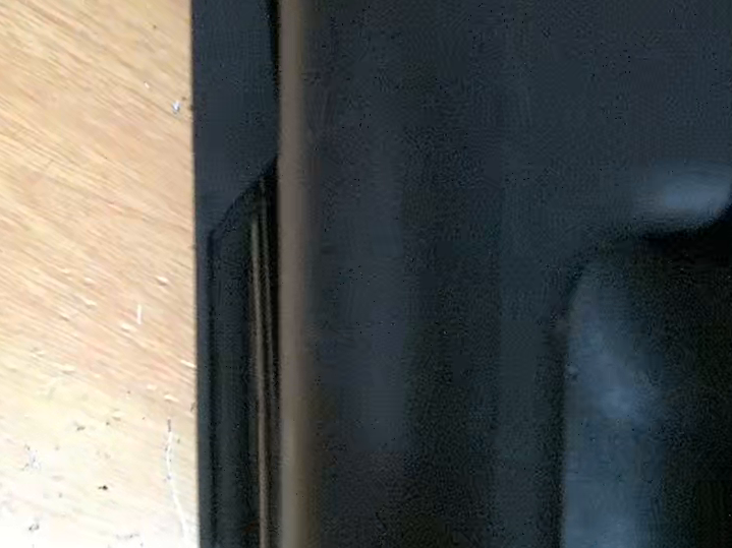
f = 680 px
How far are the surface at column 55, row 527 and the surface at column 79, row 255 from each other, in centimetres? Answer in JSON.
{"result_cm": 9.3}
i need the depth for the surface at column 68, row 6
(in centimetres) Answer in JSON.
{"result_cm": 24.1}
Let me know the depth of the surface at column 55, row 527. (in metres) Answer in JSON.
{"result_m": 0.254}
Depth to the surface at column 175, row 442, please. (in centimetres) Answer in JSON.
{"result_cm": 26.1}
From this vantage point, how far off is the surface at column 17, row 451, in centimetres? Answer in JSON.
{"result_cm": 24.9}
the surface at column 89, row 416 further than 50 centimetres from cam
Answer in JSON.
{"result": false}
